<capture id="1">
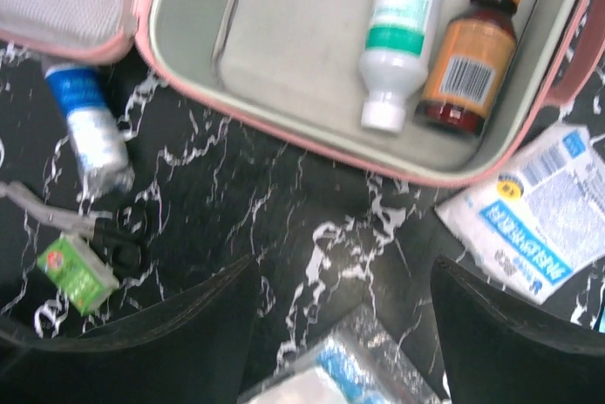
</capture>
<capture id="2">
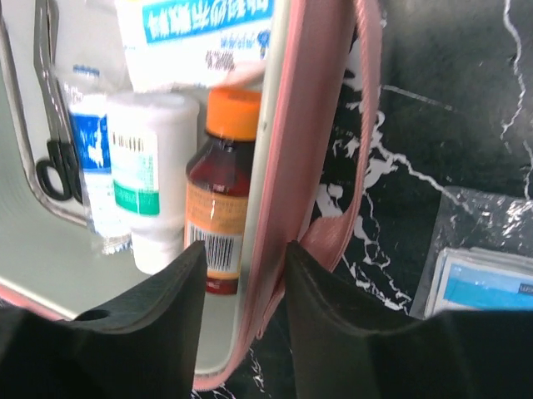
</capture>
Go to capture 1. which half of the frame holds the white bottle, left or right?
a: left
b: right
b
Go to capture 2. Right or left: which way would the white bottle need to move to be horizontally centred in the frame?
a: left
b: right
b
